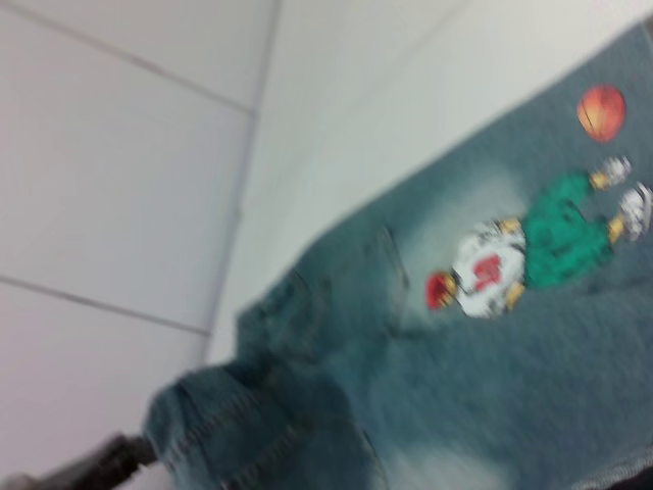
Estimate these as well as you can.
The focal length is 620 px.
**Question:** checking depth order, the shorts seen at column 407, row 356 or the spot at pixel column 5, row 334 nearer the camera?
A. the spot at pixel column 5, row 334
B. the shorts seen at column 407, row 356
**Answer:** B

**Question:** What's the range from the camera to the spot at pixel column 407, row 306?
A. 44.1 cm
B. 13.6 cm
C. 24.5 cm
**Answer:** A

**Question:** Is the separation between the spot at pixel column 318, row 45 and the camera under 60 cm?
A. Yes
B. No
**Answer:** B

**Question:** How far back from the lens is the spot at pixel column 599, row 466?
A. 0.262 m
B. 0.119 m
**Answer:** A

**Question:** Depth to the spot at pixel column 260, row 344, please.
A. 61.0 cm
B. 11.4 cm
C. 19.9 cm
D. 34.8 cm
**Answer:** A

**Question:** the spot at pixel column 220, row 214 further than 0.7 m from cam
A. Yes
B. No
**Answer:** A

